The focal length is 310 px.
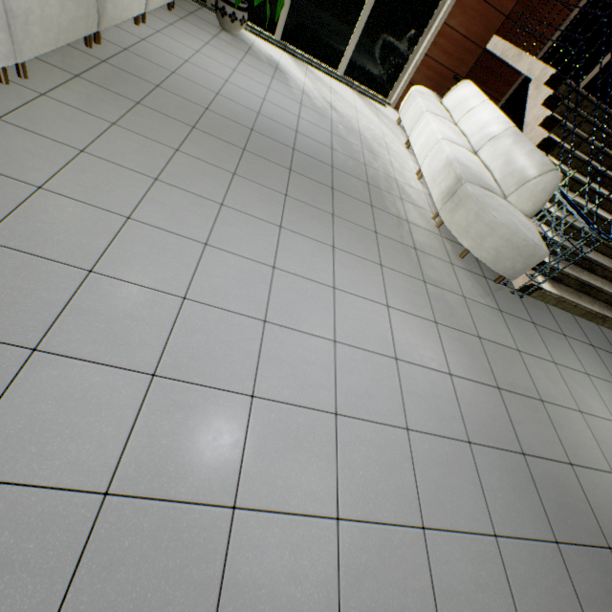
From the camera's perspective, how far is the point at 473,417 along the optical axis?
7.22 feet

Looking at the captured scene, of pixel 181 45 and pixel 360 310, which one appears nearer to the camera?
pixel 360 310

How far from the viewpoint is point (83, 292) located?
1.60 metres

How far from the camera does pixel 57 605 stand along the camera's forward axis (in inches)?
38.4

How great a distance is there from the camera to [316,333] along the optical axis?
2066mm

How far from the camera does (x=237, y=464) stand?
142 cm

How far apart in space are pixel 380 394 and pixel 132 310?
1.55 meters

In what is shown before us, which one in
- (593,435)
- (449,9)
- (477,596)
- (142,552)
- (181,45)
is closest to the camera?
(142,552)

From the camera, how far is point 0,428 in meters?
1.16

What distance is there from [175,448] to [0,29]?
2.92 meters

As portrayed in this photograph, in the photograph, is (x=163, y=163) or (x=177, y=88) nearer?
(x=163, y=163)

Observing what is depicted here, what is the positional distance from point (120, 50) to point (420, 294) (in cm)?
404

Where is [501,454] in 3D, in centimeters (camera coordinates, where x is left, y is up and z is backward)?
(-134, -102, -210)

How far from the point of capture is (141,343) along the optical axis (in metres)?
1.56

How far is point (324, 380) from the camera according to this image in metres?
1.88

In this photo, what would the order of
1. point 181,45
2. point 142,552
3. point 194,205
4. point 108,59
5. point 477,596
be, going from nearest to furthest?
point 142,552
point 477,596
point 194,205
point 108,59
point 181,45

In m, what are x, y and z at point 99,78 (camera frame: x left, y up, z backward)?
(1.88, 2.08, -2.80)

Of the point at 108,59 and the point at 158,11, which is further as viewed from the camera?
the point at 158,11

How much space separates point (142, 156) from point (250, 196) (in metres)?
0.87

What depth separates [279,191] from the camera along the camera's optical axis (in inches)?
114

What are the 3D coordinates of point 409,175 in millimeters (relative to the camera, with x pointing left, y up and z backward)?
(-1562, 1965, -4605)

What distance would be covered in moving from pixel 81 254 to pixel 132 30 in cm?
370

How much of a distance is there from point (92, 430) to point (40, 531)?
1.11ft
